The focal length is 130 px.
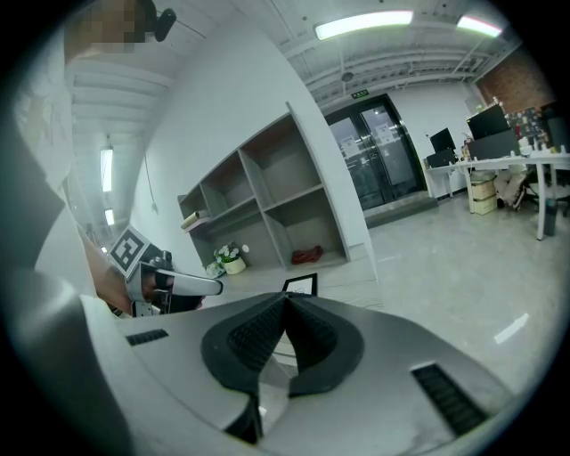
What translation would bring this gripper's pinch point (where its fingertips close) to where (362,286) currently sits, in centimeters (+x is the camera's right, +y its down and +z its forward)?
(19.6, 10.3, 19.0)

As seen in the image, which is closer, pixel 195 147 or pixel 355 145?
pixel 195 147

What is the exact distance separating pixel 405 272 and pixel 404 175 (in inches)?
90.88

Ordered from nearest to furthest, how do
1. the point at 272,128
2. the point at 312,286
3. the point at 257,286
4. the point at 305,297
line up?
the point at 305,297 < the point at 312,286 < the point at 272,128 < the point at 257,286

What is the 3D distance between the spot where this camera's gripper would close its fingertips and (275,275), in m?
0.469

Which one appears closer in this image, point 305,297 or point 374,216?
point 305,297

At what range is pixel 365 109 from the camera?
215.0 centimetres

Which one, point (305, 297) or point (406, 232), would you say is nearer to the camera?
point (305, 297)

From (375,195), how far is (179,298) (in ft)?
10.989

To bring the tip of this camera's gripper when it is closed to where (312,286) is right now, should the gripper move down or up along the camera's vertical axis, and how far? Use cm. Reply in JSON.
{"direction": "down", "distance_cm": 12.7}

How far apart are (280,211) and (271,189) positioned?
11.3 centimetres

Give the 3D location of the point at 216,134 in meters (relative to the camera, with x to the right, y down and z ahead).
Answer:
(-0.412, -0.533, 0.646)

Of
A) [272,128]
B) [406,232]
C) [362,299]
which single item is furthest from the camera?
[406,232]

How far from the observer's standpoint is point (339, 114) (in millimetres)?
2396

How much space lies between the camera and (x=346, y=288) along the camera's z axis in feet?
1.040

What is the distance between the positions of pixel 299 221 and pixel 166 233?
61.15 inches

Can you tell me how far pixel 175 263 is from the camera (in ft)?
4.234

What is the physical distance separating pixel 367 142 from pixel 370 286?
10.593 ft

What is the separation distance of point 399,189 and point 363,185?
2.653ft

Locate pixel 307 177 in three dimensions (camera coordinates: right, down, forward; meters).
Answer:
(0.085, -0.195, 0.534)

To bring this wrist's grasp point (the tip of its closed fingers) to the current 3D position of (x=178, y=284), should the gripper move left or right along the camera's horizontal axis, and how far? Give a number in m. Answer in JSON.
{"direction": "left", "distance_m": 0.145}

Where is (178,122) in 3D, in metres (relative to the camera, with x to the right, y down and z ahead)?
(-0.895, -0.844, 0.758)

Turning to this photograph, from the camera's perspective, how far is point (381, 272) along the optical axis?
1.282m

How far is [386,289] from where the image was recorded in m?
1.039

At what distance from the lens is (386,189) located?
2.483 meters

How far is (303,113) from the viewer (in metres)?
0.474

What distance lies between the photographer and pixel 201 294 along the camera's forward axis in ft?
0.535
